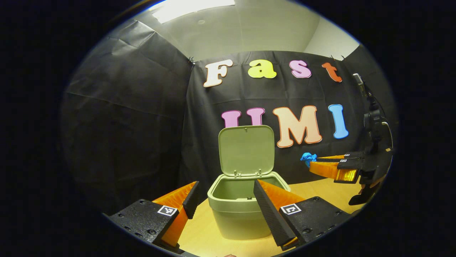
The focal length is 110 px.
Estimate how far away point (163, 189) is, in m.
0.562
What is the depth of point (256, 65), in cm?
77.5
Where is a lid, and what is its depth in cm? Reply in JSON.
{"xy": [246, 141], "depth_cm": 37.3}
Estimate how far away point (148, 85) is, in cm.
47.2
